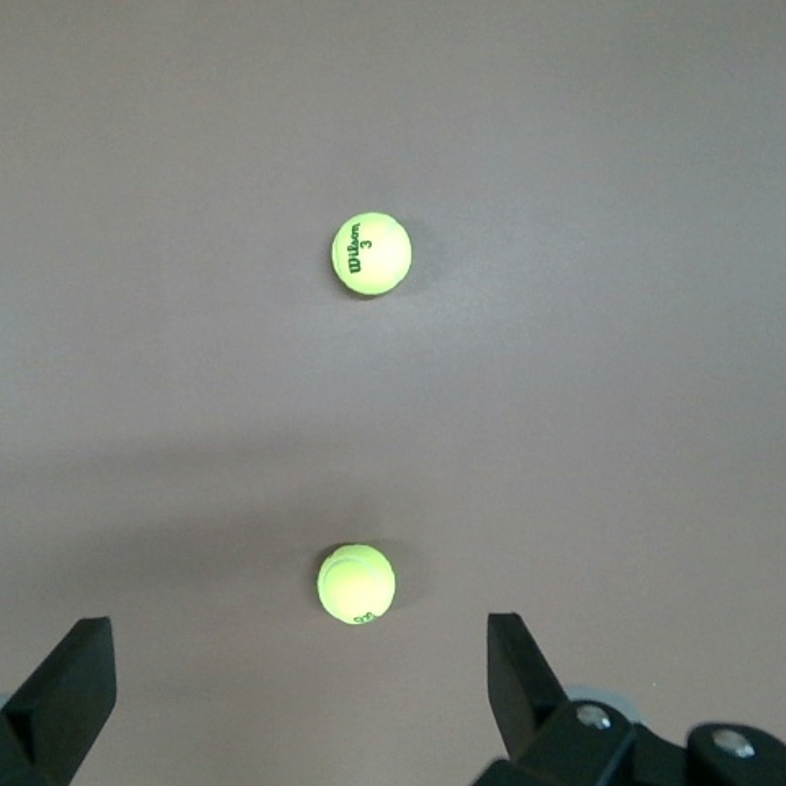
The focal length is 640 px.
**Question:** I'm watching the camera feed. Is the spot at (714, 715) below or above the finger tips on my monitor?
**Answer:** The spot at (714, 715) appears below the finger tips in the picture.

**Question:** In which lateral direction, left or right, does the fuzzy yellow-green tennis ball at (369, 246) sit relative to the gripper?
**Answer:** Aligning the TCP with the fuzzy yellow-green tennis ball at (369, 246) requires a shift to the right.

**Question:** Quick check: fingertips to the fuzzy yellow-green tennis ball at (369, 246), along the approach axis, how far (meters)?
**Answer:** The gripper's remaining advance to be level with the fuzzy yellow-green tennis ball at (369, 246) is 0.372 meters.

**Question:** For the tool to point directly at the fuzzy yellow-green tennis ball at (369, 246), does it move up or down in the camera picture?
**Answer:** To point straight at the fuzzy yellow-green tennis ball at (369, 246), the robot's hand shifts in its camera picture up.

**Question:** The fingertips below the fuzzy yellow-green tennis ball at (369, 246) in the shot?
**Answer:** Yes.

